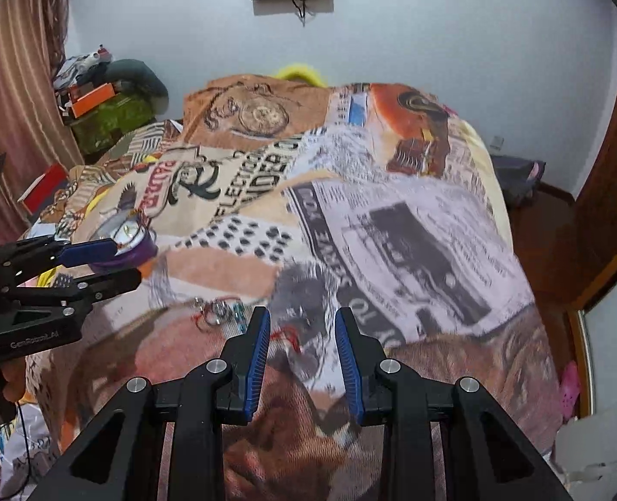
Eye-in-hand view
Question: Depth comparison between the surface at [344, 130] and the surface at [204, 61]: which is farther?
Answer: surface at [204, 61]

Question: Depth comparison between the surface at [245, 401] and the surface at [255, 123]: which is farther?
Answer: surface at [255, 123]

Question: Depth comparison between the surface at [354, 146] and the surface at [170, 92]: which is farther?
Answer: surface at [170, 92]

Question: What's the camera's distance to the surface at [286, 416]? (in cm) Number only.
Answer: 12.6

